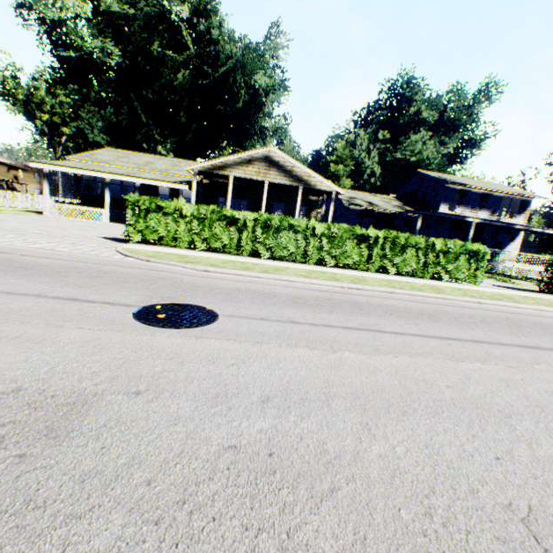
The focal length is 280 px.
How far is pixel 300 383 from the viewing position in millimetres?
2617

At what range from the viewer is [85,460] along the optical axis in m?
1.56

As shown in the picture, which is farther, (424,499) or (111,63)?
(111,63)

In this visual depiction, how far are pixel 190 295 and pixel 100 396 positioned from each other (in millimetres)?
3034

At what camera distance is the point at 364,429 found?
210 centimetres

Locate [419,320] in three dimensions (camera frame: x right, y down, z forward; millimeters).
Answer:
(2807, 856, 5500)

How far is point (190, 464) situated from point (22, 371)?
1.70 m

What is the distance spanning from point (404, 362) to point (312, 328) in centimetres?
132

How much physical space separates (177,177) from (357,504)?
2530 cm

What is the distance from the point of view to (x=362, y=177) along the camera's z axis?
1855 inches

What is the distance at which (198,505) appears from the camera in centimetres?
139

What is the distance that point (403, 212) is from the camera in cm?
2661

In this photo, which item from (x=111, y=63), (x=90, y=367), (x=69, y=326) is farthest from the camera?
(x=111, y=63)

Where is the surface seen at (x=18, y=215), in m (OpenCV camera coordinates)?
(-15.49, -3.67, 17.02)

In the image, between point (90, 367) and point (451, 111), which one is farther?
point (451, 111)

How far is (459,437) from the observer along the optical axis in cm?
216

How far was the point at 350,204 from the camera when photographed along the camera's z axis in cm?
2717

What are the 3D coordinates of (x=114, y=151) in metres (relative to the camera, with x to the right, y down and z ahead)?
(-15.46, -11.86, 26.96)

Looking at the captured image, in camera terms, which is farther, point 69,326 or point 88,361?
point 69,326

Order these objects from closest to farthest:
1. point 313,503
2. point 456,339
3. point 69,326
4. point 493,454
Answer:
point 313,503 → point 493,454 → point 69,326 → point 456,339

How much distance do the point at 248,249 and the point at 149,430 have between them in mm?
9409

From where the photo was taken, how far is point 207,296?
516 cm

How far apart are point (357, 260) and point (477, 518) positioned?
10247 mm
